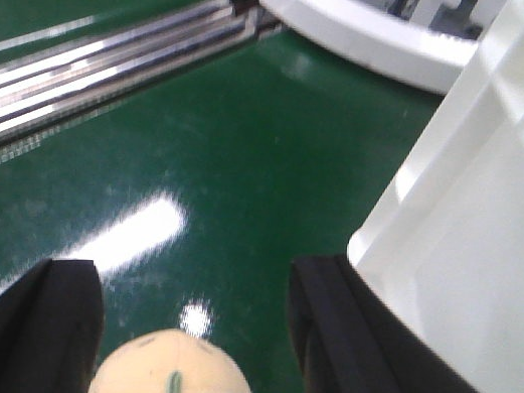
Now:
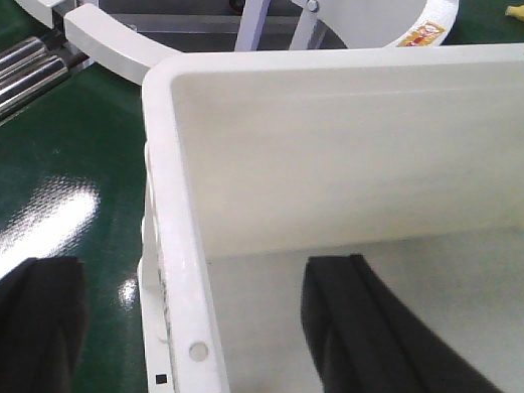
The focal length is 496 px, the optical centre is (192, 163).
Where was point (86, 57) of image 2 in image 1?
[278, 23]
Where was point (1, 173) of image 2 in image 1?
[183, 125]
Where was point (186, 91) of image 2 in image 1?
out of view
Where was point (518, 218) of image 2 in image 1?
out of view
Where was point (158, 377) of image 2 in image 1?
hidden
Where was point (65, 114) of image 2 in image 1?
[253, 76]
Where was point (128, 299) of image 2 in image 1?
hidden
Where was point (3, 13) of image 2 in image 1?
out of view
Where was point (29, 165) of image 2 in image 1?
[213, 121]
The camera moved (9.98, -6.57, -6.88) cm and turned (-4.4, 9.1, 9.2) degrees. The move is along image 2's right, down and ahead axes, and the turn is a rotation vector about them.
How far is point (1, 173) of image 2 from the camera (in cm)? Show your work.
In image 1: (183, 125)
Lens distortion: small
Without the rotation = (183, 125) rotated by (4.4, -9.1, -9.2) degrees = (94, 94)
Disparity in x = 94 − 1 = 93 px
Pixels from centre = 94 − 192 = -98 px
Depth = (focal length × move right − pixels from centre × move ahead) ÷ disparity = (496 × 9.98 − (-98) × (-6.88)) ÷ 93 = (4950.08 − 674.24) ÷ 93 = 4275.84 ÷ 93 = 46.0 cm
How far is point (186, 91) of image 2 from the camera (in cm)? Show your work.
In image 1: out of view, so can't triangulate
Depth by eye ≈ 26.2 cm
